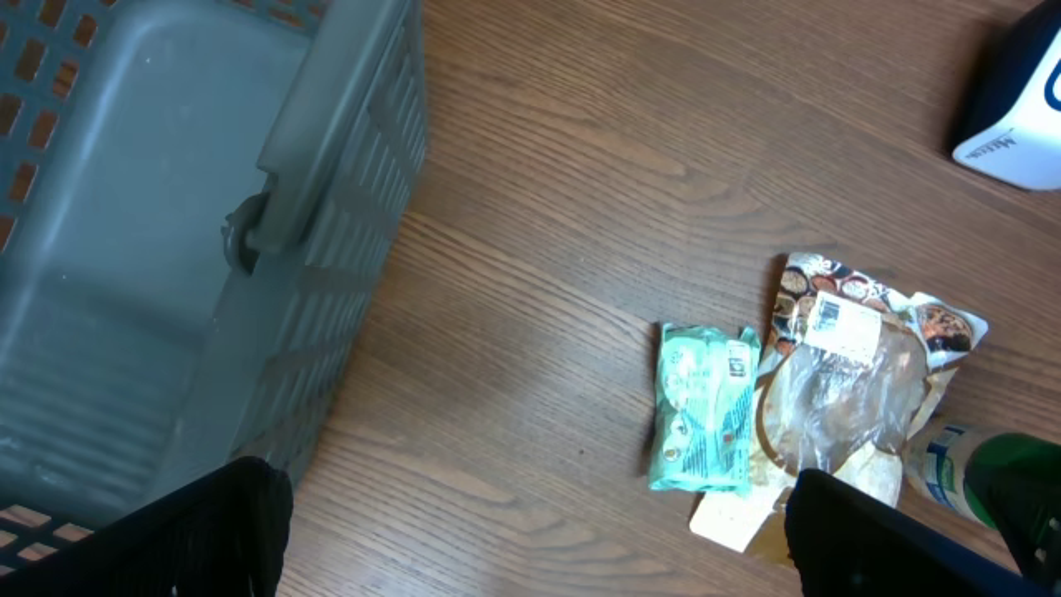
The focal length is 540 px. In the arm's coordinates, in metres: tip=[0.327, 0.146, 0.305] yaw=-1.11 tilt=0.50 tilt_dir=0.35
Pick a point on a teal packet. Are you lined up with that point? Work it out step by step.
Teal packet: pixel (705, 367)
Going straight down, the gripper lands at: (506, 361)
Error right in the image ≈ 0.143 m
Error up in the image ≈ -0.002 m
Image right, in the arm's axes = (cos(yaw), sin(yaw)) = (cos(-1.11), sin(-1.11)) = (0.445, -0.896)
Image up, in the arm's axes = (-sin(yaw), cos(yaw)) = (0.896, 0.445)
Move = error right × image right + error up × image up = 0.143 × (0.445, -0.896) + (-0.002) × (0.896, 0.445) = (0.062, -0.129) m
Target = tip + move = (0.327, 0.146) + (0.062, -0.129) = (0.389, 0.017) m
Length of the move = √(0.062² + (-0.129)²) = 0.143 m
Lined up (within 0.02 m)? 0.143 ≥ 0.02, so no
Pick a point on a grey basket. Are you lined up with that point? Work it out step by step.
Grey basket: pixel (201, 105)
Going straight down, the gripper lands at: (506, 361)
Error right in the image ≈ -0.220 m
Error up in the image ≈ 0.183 m
Image right, in the arm's axes = (cos(yaw), sin(yaw)) = (cos(-1.11), sin(-1.11)) = (0.445, -0.896)
Image up, in the arm's axes = (-sin(yaw), cos(yaw)) = (0.896, 0.445)
Move = error right × image right + error up × image up = -0.220 × (0.445, -0.896) + 0.183 × (0.896, 0.445) = (0.066, 0.279) m
Target = tip + move = (0.327, 0.146) + (0.066, 0.279) = (0.393, 0.425) m
Length of the move = √(0.066² + 0.279²) = 0.287 m
Lined up (within 0.02 m)? 0.287 ≥ 0.02, so no
